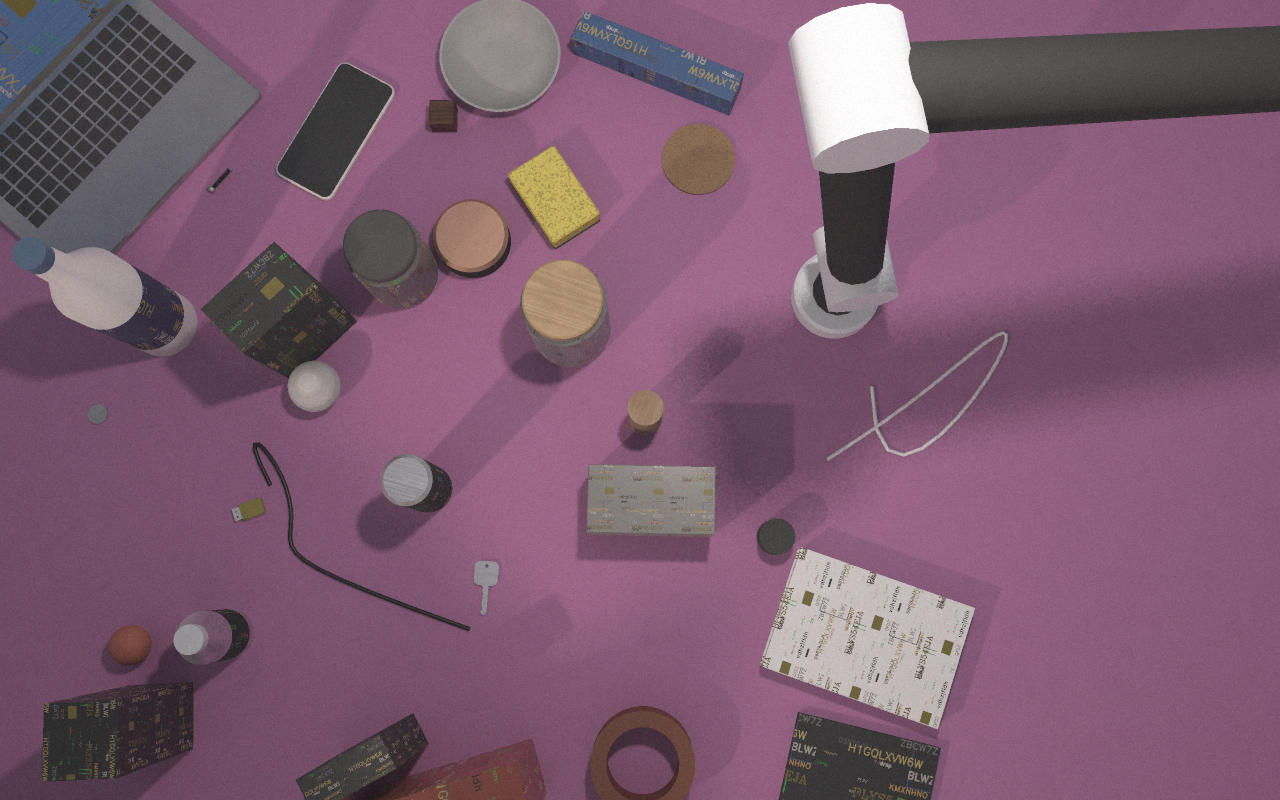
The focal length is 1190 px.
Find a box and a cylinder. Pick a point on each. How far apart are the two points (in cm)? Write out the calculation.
Box: at (657, 63), depth: about 135.3 cm
Cylinder: at (645, 412), depth: about 125.3 cm
Gap in the image plane: about 39.7 cm
Depth gap = 135.3 - 125.3 = 10.0 cm
Distance = sqrt(gap in the image plane^2 + depth gap^2) = sqrt(39.7^2 + 10.0^2) = 40.9 cm
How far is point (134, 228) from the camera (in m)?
1.359
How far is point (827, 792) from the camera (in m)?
1.268
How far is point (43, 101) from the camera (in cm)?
138.0
